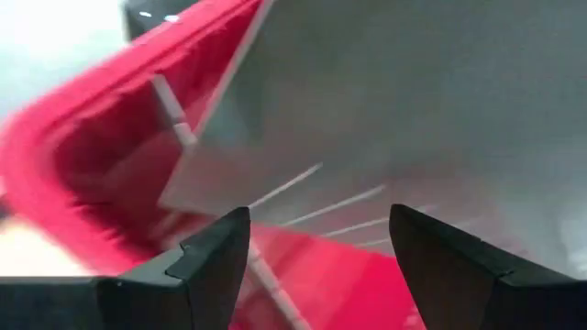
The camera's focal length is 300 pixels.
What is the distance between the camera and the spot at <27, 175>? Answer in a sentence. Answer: The range from the camera to the spot at <27, 175> is 6.9 inches.
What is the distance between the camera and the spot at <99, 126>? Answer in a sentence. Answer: The range from the camera to the spot at <99, 126> is 8.3 inches.
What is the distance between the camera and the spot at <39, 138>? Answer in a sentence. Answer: The range from the camera to the spot at <39, 138> is 7.2 inches.
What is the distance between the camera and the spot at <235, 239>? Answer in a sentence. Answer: The range from the camera to the spot at <235, 239> is 3.3 inches.
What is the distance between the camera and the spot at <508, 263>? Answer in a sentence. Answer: The range from the camera to the spot at <508, 263> is 2.5 inches.
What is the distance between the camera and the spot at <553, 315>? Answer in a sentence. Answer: The range from the camera to the spot at <553, 315> is 1.8 inches.
